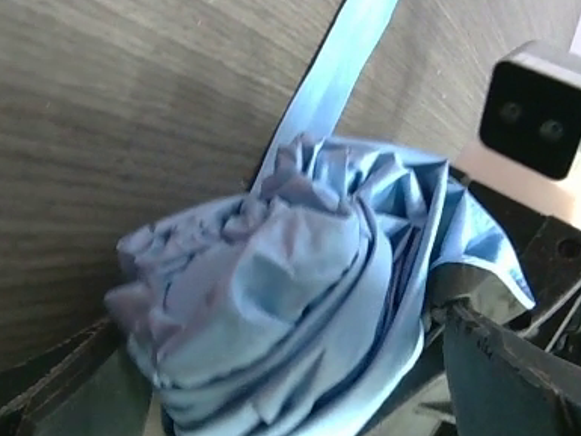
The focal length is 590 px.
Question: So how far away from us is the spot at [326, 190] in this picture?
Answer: approximately 13.1 centimeters

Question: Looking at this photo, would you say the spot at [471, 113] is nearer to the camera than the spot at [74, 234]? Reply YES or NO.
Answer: NO

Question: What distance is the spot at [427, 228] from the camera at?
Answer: approximately 14.2 centimeters

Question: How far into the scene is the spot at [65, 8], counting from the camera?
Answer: approximately 11.2 centimeters

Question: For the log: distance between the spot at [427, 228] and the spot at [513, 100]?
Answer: approximately 11.6 centimeters

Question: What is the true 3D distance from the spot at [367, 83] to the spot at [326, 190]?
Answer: approximately 11.4 centimeters

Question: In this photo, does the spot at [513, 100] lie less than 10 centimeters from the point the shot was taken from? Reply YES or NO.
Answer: NO

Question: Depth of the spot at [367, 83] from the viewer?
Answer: approximately 23.3 centimeters

